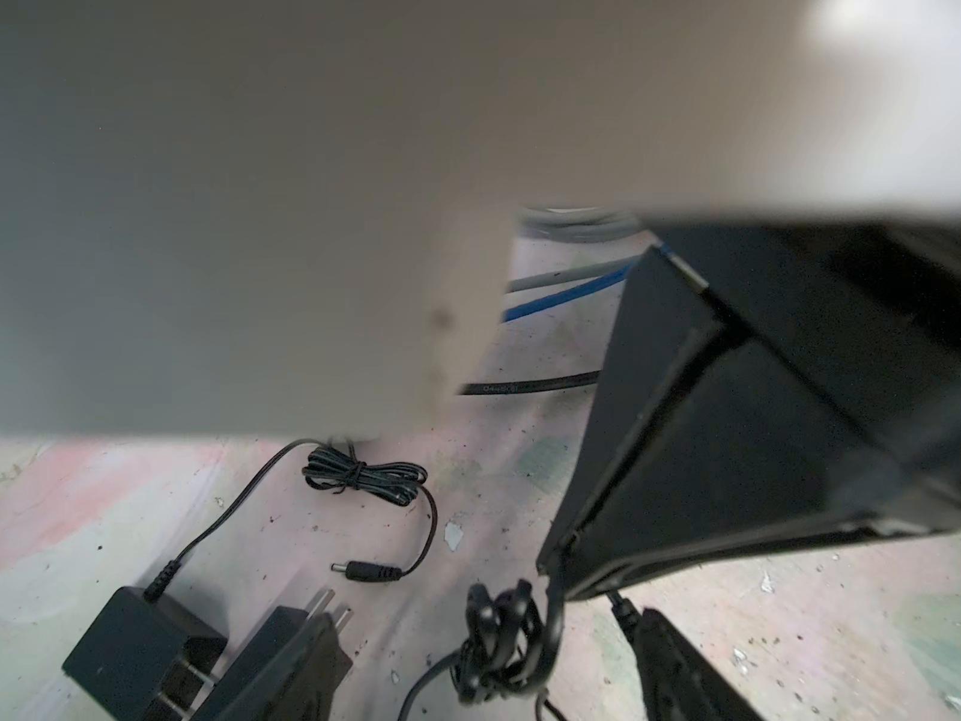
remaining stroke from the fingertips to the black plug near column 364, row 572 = 7.5 cm.
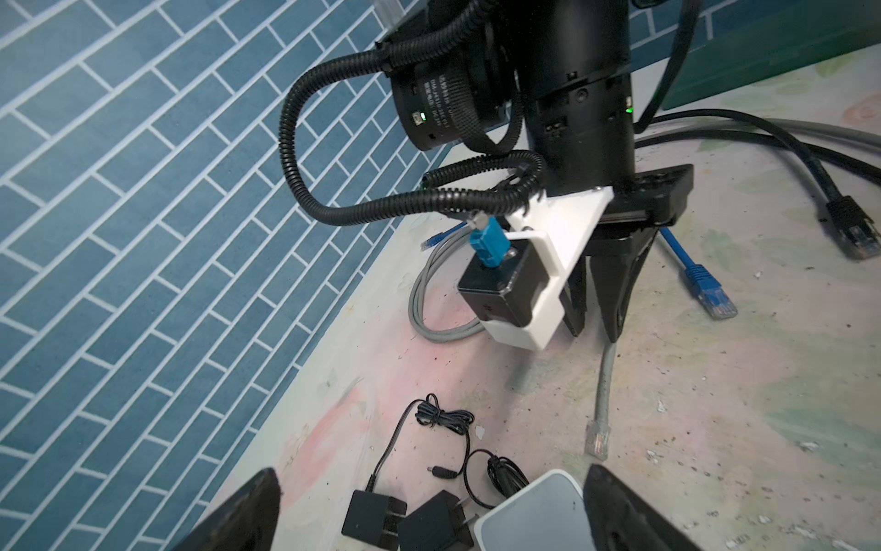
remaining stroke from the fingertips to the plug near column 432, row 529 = 7.3 cm.
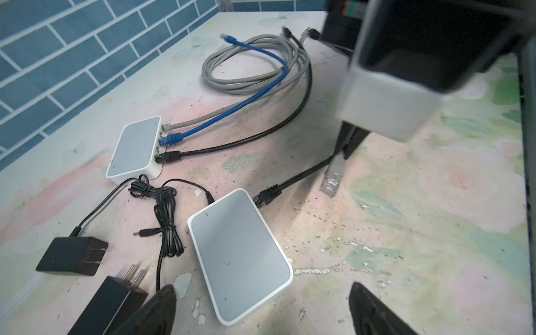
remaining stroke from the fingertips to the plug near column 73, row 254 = 8.9 cm.
